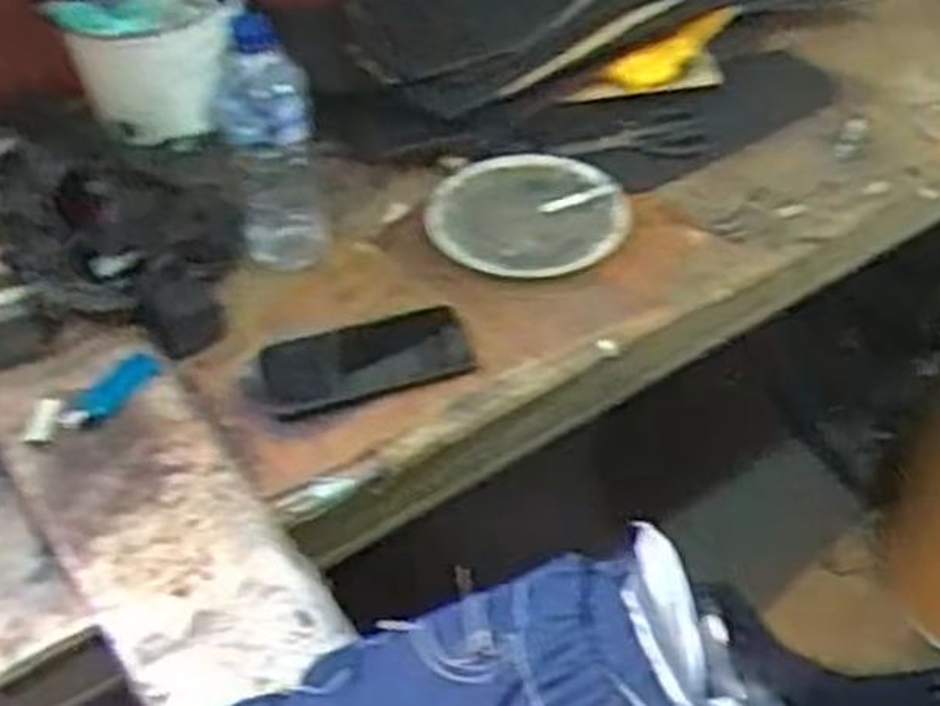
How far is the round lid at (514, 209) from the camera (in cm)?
107.0
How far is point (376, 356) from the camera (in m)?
0.934
